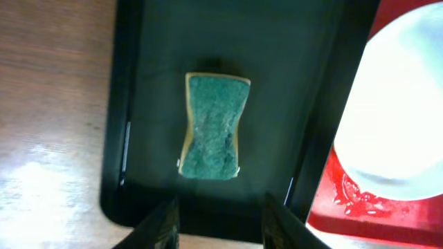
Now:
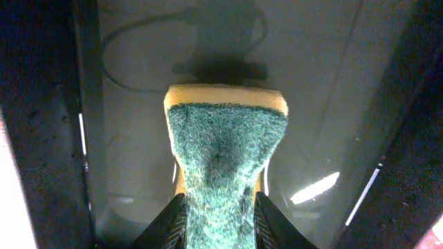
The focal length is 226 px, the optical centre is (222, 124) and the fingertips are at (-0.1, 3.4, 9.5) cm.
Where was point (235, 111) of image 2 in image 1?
[224, 78]
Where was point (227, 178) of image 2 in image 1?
[218, 119]
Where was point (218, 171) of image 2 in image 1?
[213, 113]
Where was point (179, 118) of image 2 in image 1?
[195, 82]
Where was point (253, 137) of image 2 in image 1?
[232, 95]
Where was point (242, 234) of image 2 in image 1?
[226, 163]
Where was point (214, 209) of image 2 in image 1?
[210, 140]
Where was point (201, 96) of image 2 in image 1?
[206, 73]
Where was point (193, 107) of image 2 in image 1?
[203, 76]
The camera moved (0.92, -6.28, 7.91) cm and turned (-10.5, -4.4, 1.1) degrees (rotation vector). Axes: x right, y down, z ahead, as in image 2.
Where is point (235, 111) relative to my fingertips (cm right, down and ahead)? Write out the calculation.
Match in image 1: (224, 78)
Lens distortion: small
Corrected for the turn = (224, 78) rotated by (10.5, 4.4, -1.1) degrees = (241, 32)
Disparity in y = 32 − 111 = -79 px
Pixels from centre = 32 − 124 = -92 px
Depth = (focal length × move down − pixels from centre × move ahead) ÷ disparity = (226 × (-6.28) − (-92) × 7.91) ÷ (-79) = (-1419.28 − (-727.72)) ÷ (-79) = -691.56 ÷ (-79) = 8.8 cm
Right of the camera = (x − centre x) × depth ÷ focal length = (235 − 222) × 8.8 ÷ 226 = 0.5 cm
Down from the camera = (y − centre y) × depth ÷ focal length = (111 − 124) × 8.8 ÷ 226 = -0.5 cm
From the fingertips = (right, down, depth) − fingertips = (0.5, -0.5, 8.8) − (-0.1, 3.4, 9.5) = (0.6, -3.9, -0.7) cm
Between the fingers? no
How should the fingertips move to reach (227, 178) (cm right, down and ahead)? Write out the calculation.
Match in image 1: (218, 119)
Lens distortion: small
Corrected for the turn = (218, 119) rotated by (10.5, 4.4, -1.1) degrees = (235, 77)
Disparity in y = 77 − 178 = -101 px
Pixels from centre = 77 − 124 = -47 px
Depth = (focal length × move down − pixels from centre × move ahead) ÷ disparity = (226 × (-6.28) − (-47) × 7.91) ÷ (-101) = (-1419.28 − (-371.77)) ÷ (-101) = -1047.51 ÷ (-101) = 10.4 cm
Right of the camera = (x − centre x) × depth ÷ focal length = (227 − 222) × 10.4 ÷ 226 = 0.2 cm
Down from the camera = (y − centre y) × depth ÷ focal length = (178 − 124) × 10.4 ÷ 226 = 2.5 cm
From the fingertips = (right, down, depth) − fingertips = (0.2, 2.5, 10.4) − (-0.1, 3.4, 9.5) = (0.3, -0.9, 0.9) cm
Between the fingers? maybe
